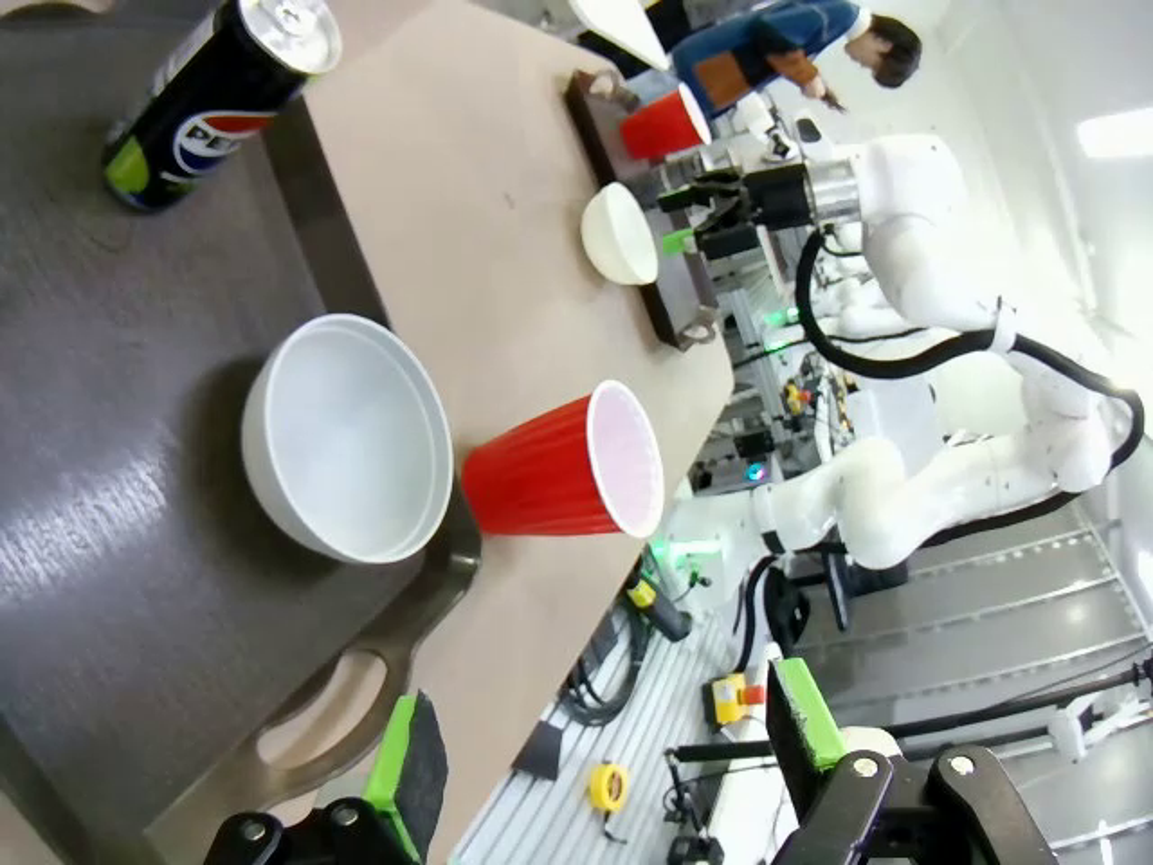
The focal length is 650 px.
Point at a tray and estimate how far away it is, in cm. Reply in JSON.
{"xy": [166, 622], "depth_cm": 21.7}
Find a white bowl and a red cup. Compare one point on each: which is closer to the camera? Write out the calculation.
White bowl: pixel (346, 446), depth ≈ 30.8 cm
Red cup: pixel (579, 469), depth ≈ 35.7 cm
Compare the depths: 30.8 < 35.7
Closer to the camera: white bowl
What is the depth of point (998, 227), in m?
3.743
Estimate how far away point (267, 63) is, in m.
0.180
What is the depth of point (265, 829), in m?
0.079
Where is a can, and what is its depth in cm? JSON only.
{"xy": [254, 53], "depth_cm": 17.6}
